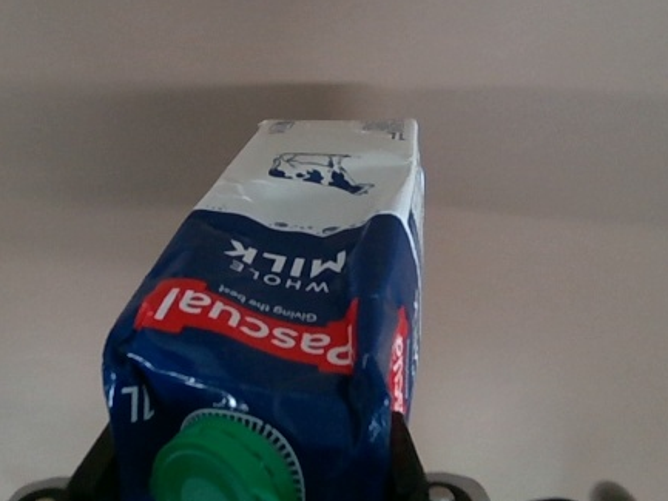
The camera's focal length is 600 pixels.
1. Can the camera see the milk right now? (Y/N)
Y
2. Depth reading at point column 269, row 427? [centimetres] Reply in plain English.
I'd estimate 11.5 cm.
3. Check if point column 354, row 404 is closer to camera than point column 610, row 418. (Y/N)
Y
